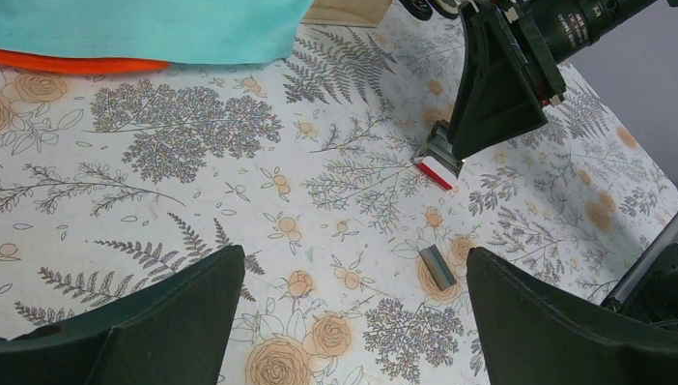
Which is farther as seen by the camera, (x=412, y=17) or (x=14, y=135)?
(x=412, y=17)

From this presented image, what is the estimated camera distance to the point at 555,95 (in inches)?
12.27

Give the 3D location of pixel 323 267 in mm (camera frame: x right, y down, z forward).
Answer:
(-11, 53, 292)

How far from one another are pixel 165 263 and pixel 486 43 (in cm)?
26.7

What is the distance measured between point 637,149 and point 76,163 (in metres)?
0.693

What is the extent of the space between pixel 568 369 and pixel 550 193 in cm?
41.6

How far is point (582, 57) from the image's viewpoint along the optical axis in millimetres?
670

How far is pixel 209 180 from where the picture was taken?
0.292 m

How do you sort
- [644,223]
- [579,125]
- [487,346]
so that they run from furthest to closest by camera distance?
[579,125]
[644,223]
[487,346]

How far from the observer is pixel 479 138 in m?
0.351

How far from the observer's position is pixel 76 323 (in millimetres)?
82

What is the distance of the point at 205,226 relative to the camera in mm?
274

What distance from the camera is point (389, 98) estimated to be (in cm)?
41.6

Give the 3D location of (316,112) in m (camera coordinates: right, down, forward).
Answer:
(-0.019, -0.069, 0.366)

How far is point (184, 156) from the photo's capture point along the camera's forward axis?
294mm

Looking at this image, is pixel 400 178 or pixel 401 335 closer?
pixel 401 335

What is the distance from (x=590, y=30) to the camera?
297mm

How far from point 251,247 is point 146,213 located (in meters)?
0.068

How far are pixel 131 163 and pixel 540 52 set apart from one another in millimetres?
294

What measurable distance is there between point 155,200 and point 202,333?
179 mm

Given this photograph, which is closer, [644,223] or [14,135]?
[14,135]

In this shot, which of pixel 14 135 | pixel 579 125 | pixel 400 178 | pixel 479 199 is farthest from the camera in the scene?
pixel 579 125

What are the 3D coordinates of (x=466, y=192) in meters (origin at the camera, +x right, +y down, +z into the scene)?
(0.122, 0.000, 0.391)
